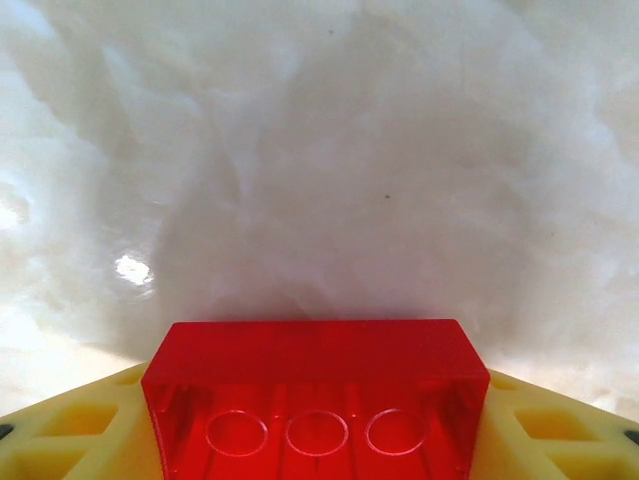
Query: How far does the camera sit from point (521, 421) (cm)? Use a full sentence.
Result: The z-distance from the camera to point (521, 421) is 6.8 centimetres.
Query: Distance of the red brick at (316, 390) from the lens (cm)? Use a full sentence.
Result: Seen from the camera, the red brick at (316, 390) lies at a depth of 7.4 centimetres.
Query: camera to point (127, 356) distance pls
[cm] Use a full sentence.
Result: The distance from the camera to point (127, 356) comes out to 10.0 centimetres.
Query: What's the depth of point (610, 267) in this frame (cm)? Use a full sentence.
Result: Seen from the camera, point (610, 267) lies at a depth of 9.1 centimetres.
Query: 5 centimetres: is point (115, 327) farther than that from the camera?
Result: yep
